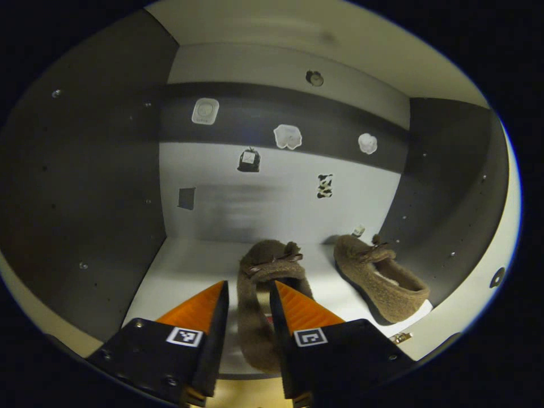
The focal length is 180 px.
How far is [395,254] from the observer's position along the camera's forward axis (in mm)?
327

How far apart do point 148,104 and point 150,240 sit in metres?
0.23

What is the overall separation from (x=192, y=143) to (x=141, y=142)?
0.265 ft

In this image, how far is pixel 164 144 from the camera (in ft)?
0.75

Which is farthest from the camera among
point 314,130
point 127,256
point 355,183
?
point 355,183

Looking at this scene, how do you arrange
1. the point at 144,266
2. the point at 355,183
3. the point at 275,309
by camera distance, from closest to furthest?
the point at 275,309 → the point at 144,266 → the point at 355,183

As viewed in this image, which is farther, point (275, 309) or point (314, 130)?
point (314, 130)

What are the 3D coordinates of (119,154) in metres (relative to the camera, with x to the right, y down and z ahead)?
(-0.157, -0.061, 0.132)

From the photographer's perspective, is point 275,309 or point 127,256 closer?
point 275,309

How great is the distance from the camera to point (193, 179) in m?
0.27

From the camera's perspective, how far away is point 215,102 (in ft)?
0.71

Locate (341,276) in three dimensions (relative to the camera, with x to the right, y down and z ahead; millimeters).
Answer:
(123, 140, 274)

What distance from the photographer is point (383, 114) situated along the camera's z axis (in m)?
0.27

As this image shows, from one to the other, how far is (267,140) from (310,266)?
248mm

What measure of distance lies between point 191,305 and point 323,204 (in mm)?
290

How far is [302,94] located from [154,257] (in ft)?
1.26

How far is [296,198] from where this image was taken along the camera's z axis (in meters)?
0.31

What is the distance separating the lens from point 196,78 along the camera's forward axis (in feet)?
0.63

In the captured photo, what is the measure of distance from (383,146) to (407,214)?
168 millimetres

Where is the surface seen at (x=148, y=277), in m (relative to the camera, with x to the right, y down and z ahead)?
(-0.175, 0.122, 0.197)

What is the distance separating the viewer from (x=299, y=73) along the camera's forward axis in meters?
0.21

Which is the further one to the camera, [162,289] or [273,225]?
[273,225]

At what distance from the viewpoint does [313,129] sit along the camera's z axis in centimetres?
26.3
